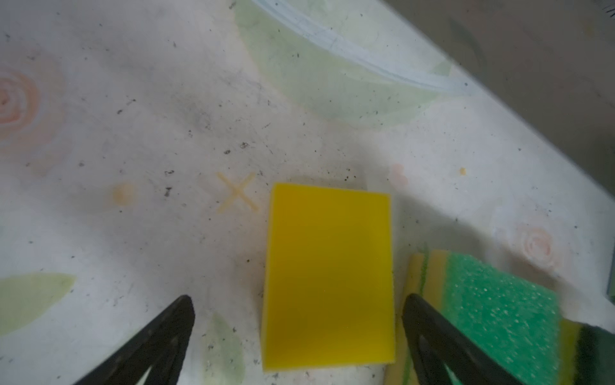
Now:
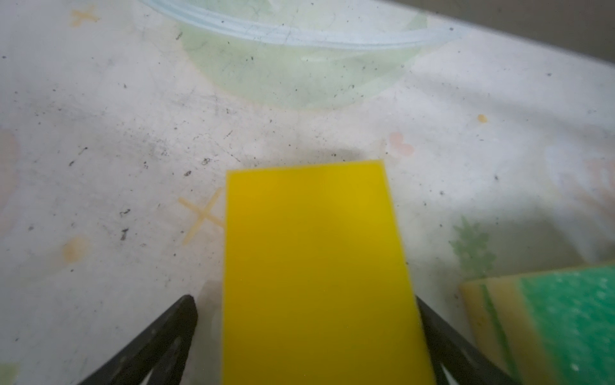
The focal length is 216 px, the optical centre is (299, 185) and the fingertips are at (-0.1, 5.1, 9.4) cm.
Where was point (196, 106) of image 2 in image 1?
[241, 88]
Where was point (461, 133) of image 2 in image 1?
[444, 179]
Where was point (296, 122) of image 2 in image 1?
[324, 131]
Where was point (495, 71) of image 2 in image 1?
[485, 134]
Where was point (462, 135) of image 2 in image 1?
[444, 180]
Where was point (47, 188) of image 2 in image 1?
[96, 130]
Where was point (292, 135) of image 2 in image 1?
[319, 143]
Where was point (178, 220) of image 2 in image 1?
[215, 191]
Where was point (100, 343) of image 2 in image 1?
[144, 274]
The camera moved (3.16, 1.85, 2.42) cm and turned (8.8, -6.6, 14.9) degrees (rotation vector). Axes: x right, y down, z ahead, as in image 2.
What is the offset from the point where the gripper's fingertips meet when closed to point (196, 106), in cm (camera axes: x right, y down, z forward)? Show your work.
In image 1: (241, 88)
Lens distortion: small
Without the rotation = (241, 88) rotated by (-8.8, 6.6, -14.9) degrees = (252, 141)
Shift in x = 252 − 196 = 56 px
Pixels from centre = 252 − 299 = -47 px
Depth = (focal length × move right − pixels from centre × move ahead) / shift = (216 × 3.16 − (-47) × 2.42) / 56 = (682.56 − (-113.74)) / 56 = 796.3 / 56 = 14.2 cm
Right of the camera ≈ -6.7 cm
Down from the camera ≈ -4.9 cm
Offset = (right, down, depth) − fingertips = (-6.7, -4.9, 14.2) − (-0.1, 5.1, 9.4) = (-6.6, -10.0, 4.8) cm
Would closing now pinch that exact spot? no
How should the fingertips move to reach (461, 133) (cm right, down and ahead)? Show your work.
In image 1: (444, 179)
Lens distortion: small, but non-square pixels can throw off triangulation
Estimated depth ≈ 13.4 cm
Right of the camera ≈ 10.0 cm
Down from the camera ≈ -3.0 cm
Offset = (right, down, depth) − fingertips = (10.0, -3.0, 13.4) − (-0.1, 5.1, 9.4) = (10.1, -8.1, 4.0) cm
Would closing now pinch that exact spot? no
